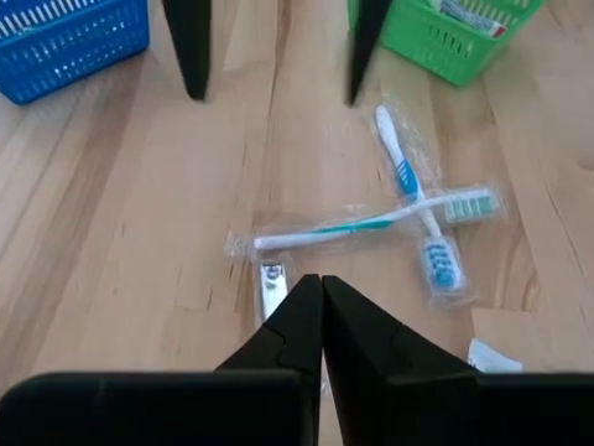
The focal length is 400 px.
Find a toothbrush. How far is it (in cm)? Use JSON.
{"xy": [468, 198], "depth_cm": 26.0}
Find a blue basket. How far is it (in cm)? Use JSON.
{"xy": [32, 43], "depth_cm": 29.6}
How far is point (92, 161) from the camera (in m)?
0.300
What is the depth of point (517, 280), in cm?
25.3
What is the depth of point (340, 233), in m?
0.260
